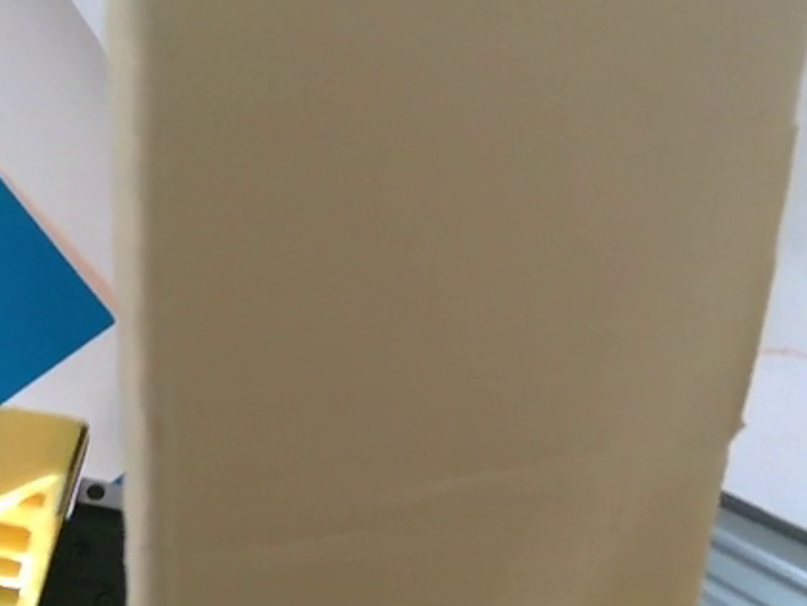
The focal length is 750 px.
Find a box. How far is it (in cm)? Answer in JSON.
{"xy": [456, 310], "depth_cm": 4.9}
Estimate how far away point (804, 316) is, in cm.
18.0
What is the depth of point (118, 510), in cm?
24.9
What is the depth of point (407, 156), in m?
0.047
